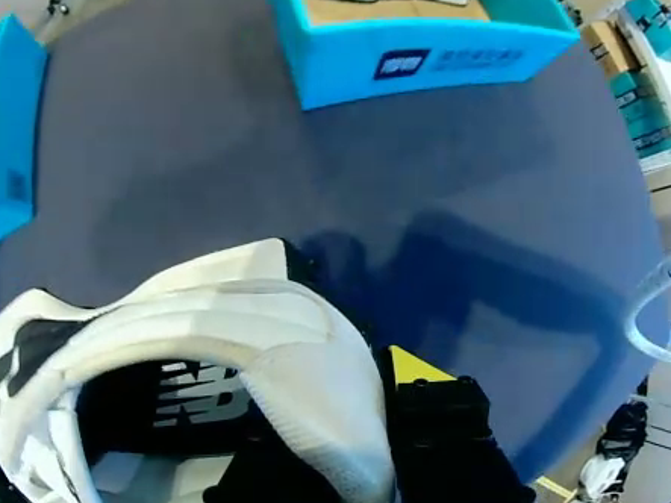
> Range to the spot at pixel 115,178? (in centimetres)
31.3 centimeters
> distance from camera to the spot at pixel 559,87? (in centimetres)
40.6 centimeters
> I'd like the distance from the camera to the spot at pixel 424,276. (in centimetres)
35.2 centimeters
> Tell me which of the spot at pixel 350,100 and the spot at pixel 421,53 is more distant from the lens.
The spot at pixel 350,100
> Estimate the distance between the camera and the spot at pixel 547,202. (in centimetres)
38.3 centimeters
